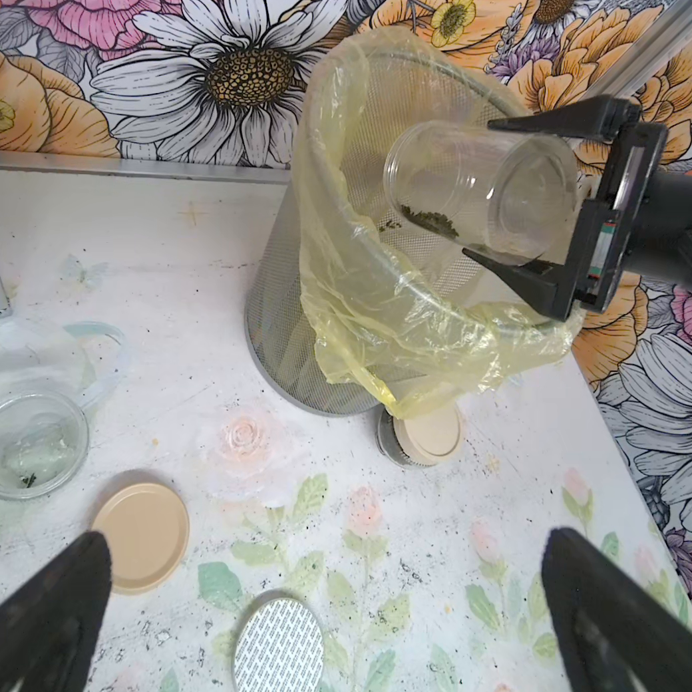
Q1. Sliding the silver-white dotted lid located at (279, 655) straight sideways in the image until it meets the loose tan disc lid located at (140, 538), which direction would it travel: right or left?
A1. left

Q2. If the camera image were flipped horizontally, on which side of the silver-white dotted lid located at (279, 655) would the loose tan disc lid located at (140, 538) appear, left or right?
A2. right

